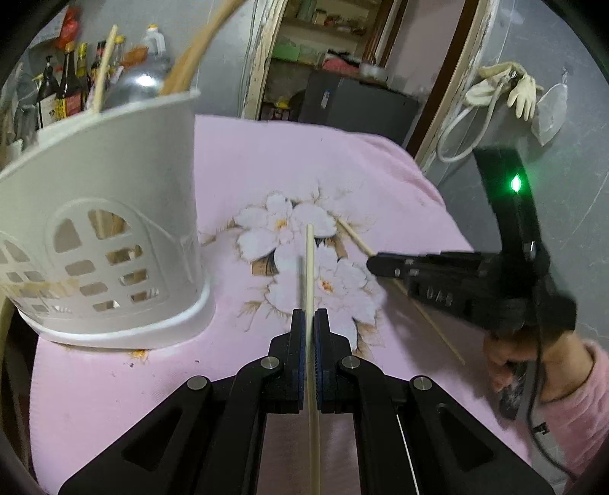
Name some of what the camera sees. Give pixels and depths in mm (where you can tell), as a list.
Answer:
- wooden chopstick [309,267]
- dark cabinet [358,103]: 941 mm
- pink flowered cloth [243,160]: 281 mm
- white slotted utensil holder [107,229]: 61 mm

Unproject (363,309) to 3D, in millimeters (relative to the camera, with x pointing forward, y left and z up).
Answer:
(177, -45, -41)

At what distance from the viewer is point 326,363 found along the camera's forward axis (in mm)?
80

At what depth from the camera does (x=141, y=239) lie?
2.88 inches

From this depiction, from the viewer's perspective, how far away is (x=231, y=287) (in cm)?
16.2

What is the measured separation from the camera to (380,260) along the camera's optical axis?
0.20 meters

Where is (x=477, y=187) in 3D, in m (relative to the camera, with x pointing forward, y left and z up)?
(0.696, -0.667, 0.268)

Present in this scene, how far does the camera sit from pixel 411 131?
1.08 metres

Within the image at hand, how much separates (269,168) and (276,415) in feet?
0.88

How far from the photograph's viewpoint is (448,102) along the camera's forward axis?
2.105ft

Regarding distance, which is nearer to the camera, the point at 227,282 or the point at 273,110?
the point at 227,282

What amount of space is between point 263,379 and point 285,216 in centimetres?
17.7

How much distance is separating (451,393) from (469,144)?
96.1cm

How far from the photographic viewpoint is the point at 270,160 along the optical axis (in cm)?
29.5

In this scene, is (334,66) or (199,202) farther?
(334,66)

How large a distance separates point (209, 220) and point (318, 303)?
12.2 centimetres

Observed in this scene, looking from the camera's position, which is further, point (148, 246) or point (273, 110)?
point (273, 110)

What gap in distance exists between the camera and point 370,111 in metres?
0.98
